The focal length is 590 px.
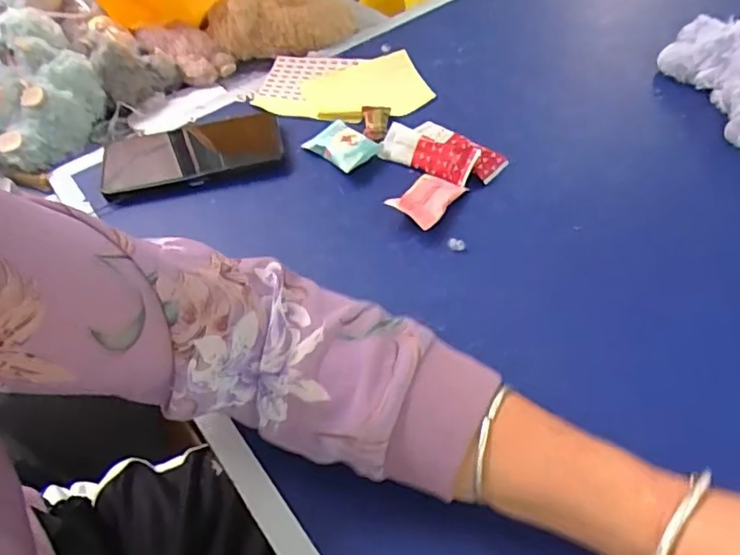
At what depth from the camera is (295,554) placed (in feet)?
1.08

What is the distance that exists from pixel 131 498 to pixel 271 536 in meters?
0.23

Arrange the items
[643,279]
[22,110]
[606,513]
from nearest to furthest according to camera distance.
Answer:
[606,513]
[643,279]
[22,110]

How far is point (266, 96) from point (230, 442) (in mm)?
384

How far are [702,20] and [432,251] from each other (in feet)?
1.20

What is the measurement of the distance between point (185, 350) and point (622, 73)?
544 millimetres

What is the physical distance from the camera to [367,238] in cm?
47.6

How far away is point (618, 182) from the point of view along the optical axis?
515 millimetres

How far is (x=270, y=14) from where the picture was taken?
2.130 ft

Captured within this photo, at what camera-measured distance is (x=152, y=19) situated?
2.282ft

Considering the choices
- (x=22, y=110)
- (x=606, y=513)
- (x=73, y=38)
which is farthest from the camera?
(x=73, y=38)

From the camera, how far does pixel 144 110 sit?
0.66 m

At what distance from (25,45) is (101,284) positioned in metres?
0.46

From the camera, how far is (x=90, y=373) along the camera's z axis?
0.868 feet

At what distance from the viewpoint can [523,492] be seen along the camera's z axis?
291 mm

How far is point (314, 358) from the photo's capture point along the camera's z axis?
1.052 ft

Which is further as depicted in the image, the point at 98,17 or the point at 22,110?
the point at 98,17

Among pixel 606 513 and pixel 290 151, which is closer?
pixel 606 513

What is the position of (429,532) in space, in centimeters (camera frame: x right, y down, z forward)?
(3.3, 14.2, 33.0)

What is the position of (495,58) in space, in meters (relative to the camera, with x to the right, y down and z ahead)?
(0.133, -0.232, 0.629)

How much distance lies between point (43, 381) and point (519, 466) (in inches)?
8.73

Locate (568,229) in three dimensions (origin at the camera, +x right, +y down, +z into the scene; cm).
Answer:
(16.3, -4.0, 48.7)

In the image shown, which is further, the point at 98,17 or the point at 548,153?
the point at 98,17
